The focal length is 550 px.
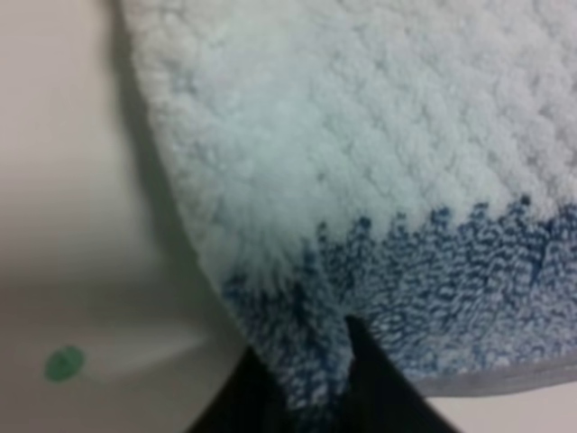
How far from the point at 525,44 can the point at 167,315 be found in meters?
0.092

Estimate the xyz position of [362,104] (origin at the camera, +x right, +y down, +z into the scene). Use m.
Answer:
(0.014, -0.022, 0.107)

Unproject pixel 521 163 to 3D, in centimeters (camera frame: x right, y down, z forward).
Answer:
(5.1, -1.2, 12.2)

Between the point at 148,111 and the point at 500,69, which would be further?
the point at 500,69

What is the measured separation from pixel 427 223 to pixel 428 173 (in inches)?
0.43

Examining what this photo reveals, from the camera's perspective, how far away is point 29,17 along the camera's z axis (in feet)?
0.277

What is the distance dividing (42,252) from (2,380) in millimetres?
29

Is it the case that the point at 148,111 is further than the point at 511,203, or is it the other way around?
the point at 511,203

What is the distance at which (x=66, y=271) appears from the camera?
102mm

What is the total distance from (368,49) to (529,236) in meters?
0.059

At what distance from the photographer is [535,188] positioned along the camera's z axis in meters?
0.125

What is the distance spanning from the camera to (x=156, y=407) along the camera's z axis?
0.120 metres

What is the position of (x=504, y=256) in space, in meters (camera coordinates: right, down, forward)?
(0.049, 0.009, 0.128)

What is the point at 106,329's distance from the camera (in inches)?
4.32

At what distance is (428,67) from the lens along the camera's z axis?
0.361ft

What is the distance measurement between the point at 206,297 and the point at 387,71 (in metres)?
0.058

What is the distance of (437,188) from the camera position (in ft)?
0.383

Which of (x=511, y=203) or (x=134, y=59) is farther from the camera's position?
(x=511, y=203)

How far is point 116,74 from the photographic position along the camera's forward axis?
0.298 ft

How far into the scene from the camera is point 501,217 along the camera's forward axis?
0.125m
